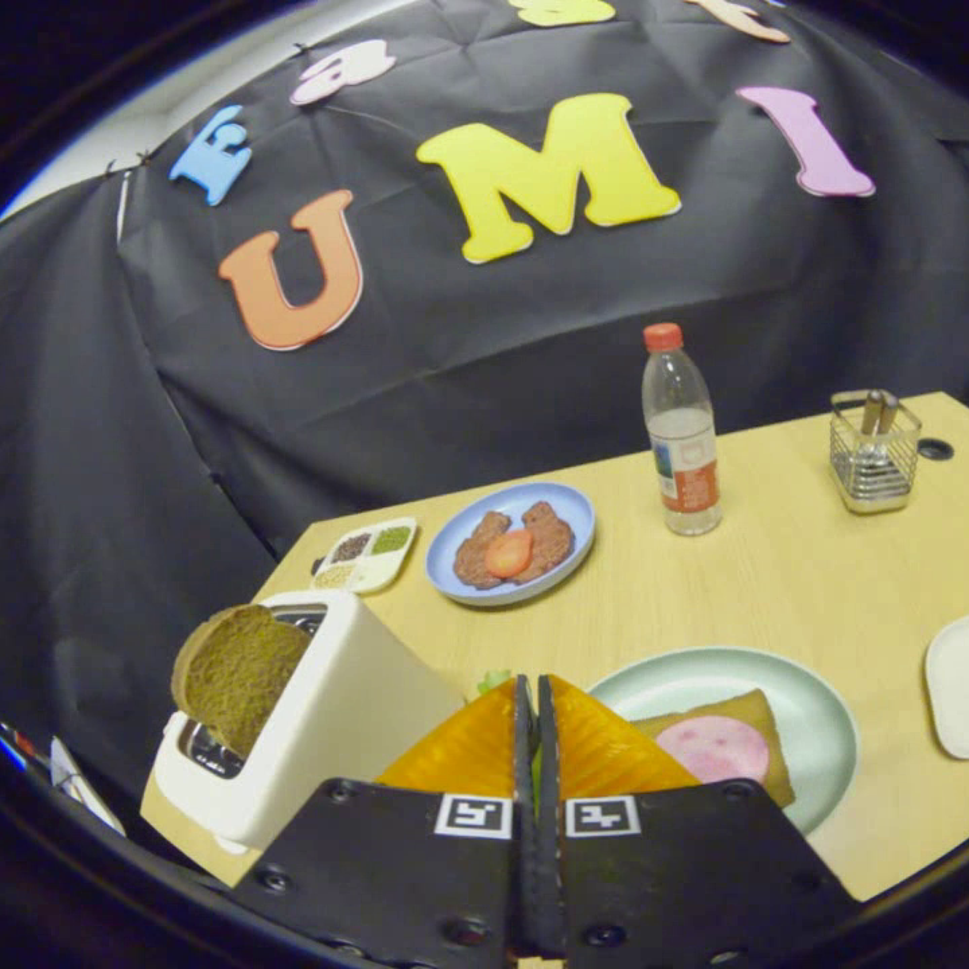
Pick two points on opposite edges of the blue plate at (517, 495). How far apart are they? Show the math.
Real size ≈ 20.9 cm
Edges: (426, 573), (594, 517)
Size in pixels = √((594 - 426)² + (573 - 517)²) = 177 px
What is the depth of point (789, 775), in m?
0.17
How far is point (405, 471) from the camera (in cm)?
81.8
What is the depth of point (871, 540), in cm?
33.2
